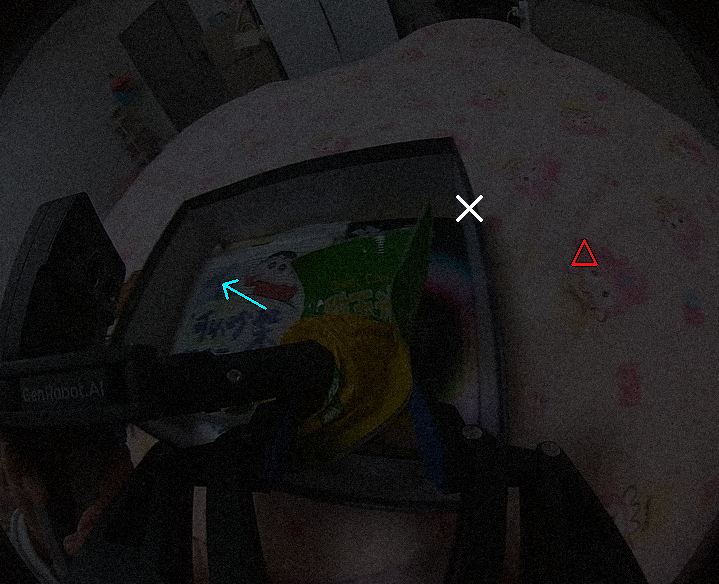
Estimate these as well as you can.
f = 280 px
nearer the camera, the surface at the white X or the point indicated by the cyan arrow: surface at the white X
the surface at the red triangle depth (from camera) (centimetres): 17
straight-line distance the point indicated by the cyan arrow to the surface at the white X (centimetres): 23
